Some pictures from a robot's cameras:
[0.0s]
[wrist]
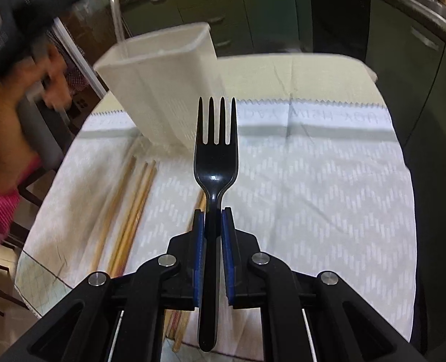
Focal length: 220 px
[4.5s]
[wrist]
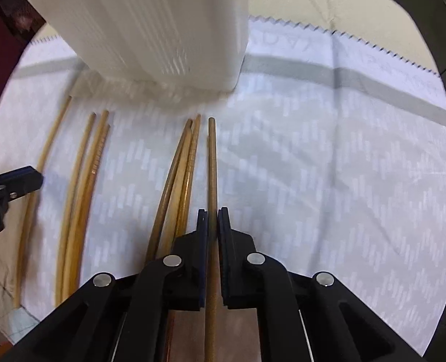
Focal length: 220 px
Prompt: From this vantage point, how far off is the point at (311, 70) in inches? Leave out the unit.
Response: 6.0

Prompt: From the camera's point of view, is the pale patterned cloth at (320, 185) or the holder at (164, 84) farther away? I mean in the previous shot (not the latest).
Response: pale patterned cloth

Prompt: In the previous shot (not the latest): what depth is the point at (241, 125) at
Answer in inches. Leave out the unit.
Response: 12.5

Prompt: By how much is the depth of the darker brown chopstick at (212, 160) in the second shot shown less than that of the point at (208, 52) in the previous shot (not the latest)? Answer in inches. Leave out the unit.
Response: 2.2

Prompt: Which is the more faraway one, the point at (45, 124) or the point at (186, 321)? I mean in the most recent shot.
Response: point at (45, 124)

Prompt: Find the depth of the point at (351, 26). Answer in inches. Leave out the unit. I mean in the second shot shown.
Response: 6.4

